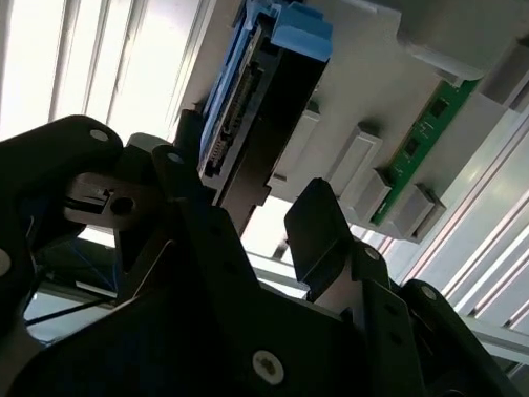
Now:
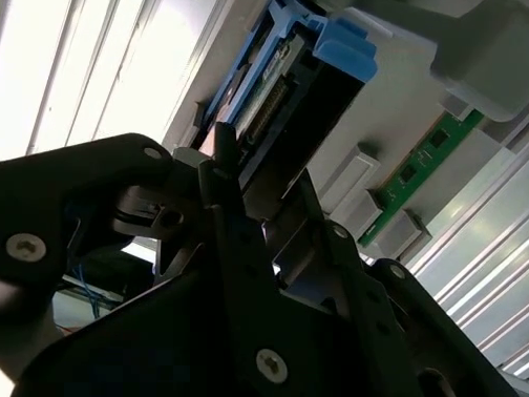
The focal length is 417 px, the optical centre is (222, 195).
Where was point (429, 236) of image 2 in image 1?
[444, 208]
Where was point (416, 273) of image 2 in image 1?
[437, 247]
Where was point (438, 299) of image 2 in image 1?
[464, 272]
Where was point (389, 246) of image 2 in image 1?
[405, 222]
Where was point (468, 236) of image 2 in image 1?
[489, 201]
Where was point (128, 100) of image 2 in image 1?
[129, 109]
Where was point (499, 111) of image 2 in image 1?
[470, 70]
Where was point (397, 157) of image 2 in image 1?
[399, 132]
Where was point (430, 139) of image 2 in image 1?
[430, 109]
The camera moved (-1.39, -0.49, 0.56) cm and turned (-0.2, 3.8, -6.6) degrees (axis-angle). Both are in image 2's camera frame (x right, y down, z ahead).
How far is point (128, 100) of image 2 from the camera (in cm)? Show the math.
Same point in image 1: (129, 109)
Lens distortion: small
Without the rotation = (129, 109) rotated by (0.2, -3.8, 6.6) degrees = (110, 94)
Shift in x = 110 - 128 = -18 px
Pixels from centre = 110 - 222 = -112 px
Depth = (focal length · move right - pixels from centre · move ahead) / shift = (417 · (-1.39) - (-112) · 0.56) / (-18) = (-579.63 - (-62.72)) / (-18) = -516.91 / (-18) = 28.7 cm
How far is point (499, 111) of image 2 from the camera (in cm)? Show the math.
Same point in image 1: (470, 70)
Lens distortion: small
Without the rotation = (470, 70) rotated by (0.2, -3.8, 6.6) degrees = (446, 100)
Shift in x = 446 - 499 = -53 px
Pixels from centre = 446 - 222 = 224 px
Depth = (focal length · move right - pixels from centre · move ahead) / shift = (417 · (-1.39) - 224 · 0.56) / (-53) = (-579.63 - 125.44) / (-53) = -705.07 / (-53) = 13.3 cm
